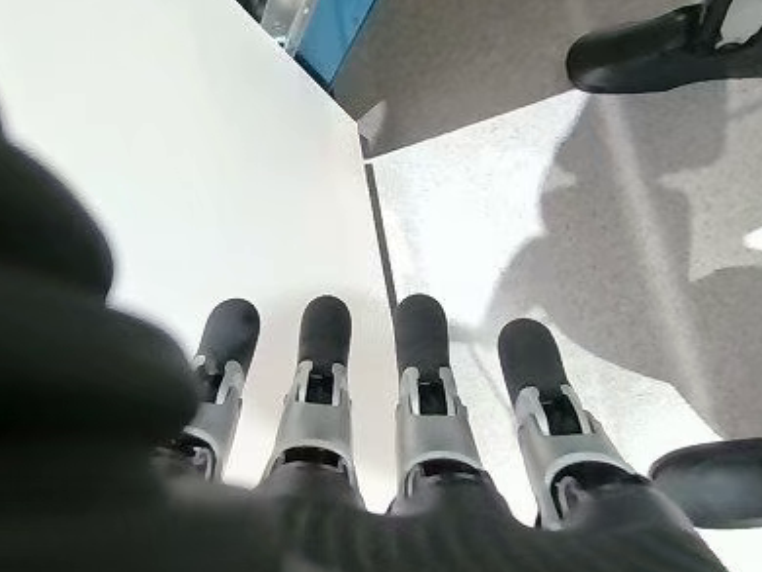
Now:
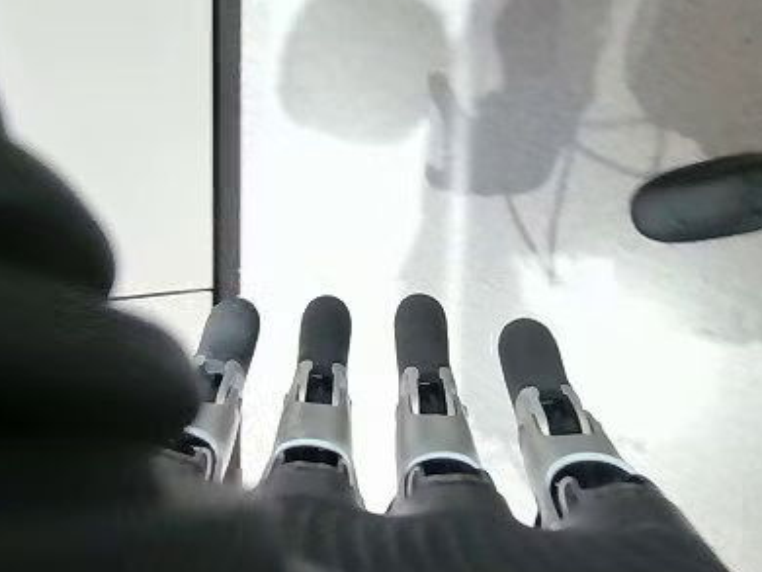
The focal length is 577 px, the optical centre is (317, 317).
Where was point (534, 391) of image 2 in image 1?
on the gripper
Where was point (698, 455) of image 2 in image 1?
out of view
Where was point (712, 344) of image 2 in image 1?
out of view
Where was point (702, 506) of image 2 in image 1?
out of view
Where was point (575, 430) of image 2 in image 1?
on the gripper
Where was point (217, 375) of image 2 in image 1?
on the gripper
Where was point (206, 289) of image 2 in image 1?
hidden
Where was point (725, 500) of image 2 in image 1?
out of view
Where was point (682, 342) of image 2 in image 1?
out of view
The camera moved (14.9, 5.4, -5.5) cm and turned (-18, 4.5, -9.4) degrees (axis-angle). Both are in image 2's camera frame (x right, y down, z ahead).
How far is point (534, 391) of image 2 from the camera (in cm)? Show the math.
Match in image 1: it moves with the camera, so can't triangulate
Depth by eye ≈ 10.9 cm
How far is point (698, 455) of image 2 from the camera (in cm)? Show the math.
Match in image 1: out of view, so can't triangulate
Depth by eye ≈ 49.2 cm
